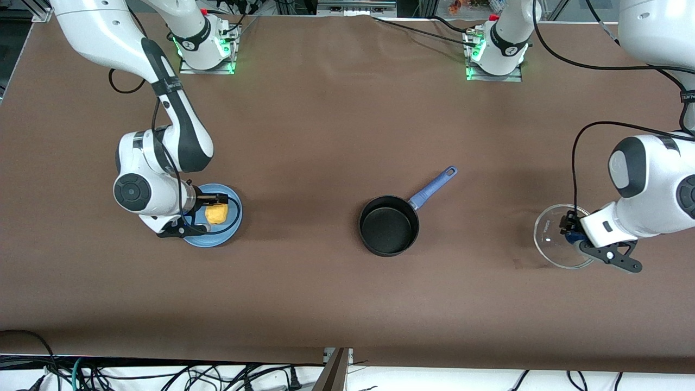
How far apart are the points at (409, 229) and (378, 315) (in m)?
0.27
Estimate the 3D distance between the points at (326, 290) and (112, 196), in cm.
73.4
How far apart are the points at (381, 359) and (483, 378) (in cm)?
27.8
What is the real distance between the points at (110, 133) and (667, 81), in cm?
193.5
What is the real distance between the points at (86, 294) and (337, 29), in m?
1.18
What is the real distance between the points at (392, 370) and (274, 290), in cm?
39.2
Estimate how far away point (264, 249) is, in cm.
105.4
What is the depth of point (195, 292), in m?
1.01
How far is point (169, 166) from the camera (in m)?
0.70
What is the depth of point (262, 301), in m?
1.00
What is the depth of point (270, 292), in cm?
101.4
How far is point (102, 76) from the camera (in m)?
1.25
